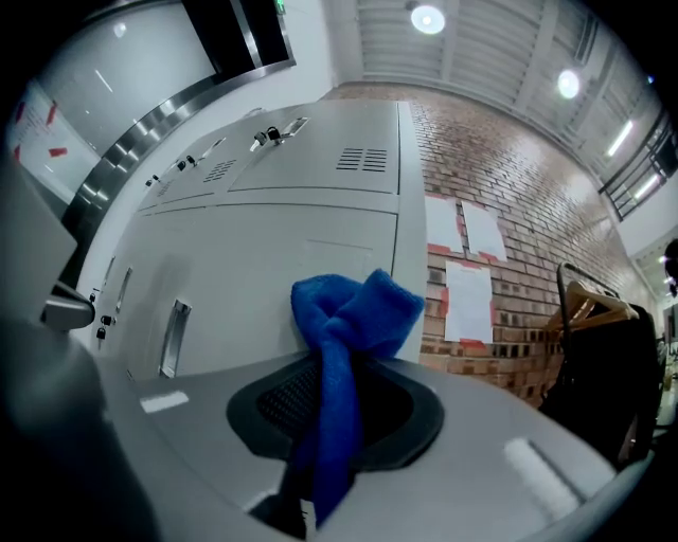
Of the spot at pixel (x=226, y=347) and the spot at pixel (x=361, y=151), the shallower in depth is the spot at pixel (x=226, y=347).
Looking through the camera, the spot at pixel (x=465, y=282) is about 53.6 centimeters away.
The spot at pixel (x=309, y=282) is at a depth of 12.4 centimeters.
For the spot at pixel (x=315, y=155) versus the spot at pixel (x=358, y=307), closer to the camera is the spot at pixel (x=358, y=307).
